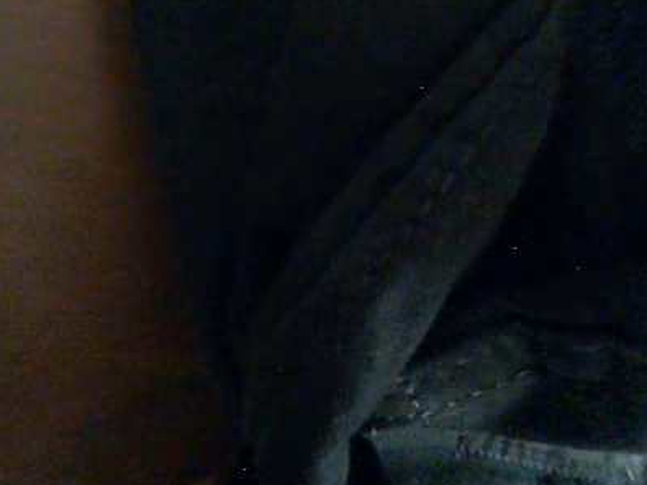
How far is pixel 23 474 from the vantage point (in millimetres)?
66

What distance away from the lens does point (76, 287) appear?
0.216 feet

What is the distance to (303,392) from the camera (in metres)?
0.083

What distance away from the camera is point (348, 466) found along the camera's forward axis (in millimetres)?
69

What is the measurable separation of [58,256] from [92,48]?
0.025m

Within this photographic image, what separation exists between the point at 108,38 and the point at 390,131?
0.046 meters

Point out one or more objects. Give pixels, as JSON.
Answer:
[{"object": "black fabric", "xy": [359, 320]}]

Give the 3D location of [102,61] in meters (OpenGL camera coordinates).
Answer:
(-0.026, 0.021, -0.062)

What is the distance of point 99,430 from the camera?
0.073 meters

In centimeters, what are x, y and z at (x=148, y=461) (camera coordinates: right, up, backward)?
(-2.7, -3.3, -8.0)

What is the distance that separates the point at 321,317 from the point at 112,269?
32 millimetres

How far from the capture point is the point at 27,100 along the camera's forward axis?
56 mm

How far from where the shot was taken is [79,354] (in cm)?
6.8

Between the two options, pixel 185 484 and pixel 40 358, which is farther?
pixel 185 484

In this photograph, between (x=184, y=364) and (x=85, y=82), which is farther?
(x=184, y=364)

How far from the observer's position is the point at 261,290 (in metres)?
0.086

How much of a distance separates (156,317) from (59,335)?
0.044 feet
